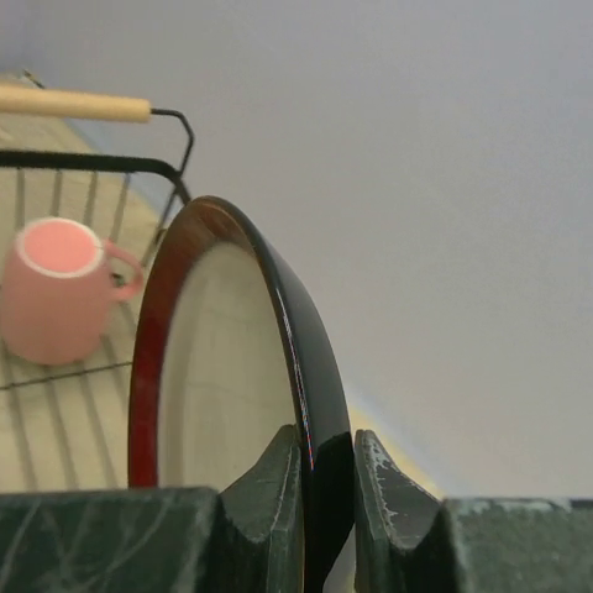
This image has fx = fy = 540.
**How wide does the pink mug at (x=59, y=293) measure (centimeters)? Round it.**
9 cm.

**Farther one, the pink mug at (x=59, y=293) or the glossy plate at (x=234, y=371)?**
The pink mug.

